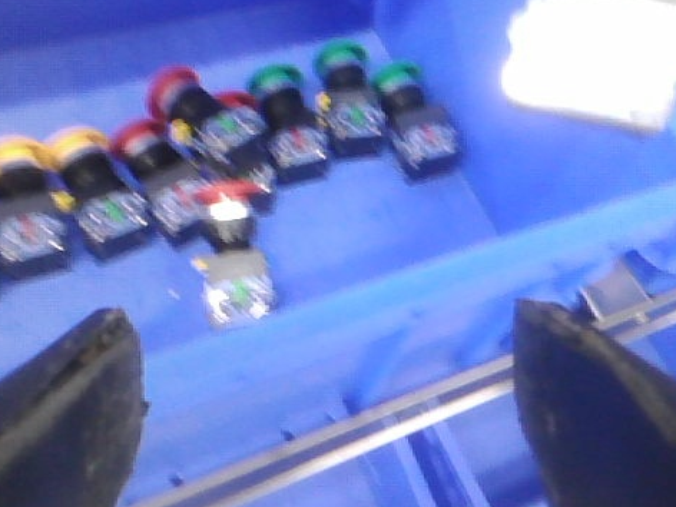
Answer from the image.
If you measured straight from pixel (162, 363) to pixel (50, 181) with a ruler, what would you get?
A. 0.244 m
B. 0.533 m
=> A
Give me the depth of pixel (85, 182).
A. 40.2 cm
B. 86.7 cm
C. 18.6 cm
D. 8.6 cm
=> A
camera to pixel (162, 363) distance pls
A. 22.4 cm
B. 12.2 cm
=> A
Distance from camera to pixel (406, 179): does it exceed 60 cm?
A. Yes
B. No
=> B
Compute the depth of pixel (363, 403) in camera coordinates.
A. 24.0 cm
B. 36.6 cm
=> B
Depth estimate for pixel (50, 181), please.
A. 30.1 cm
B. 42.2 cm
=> B
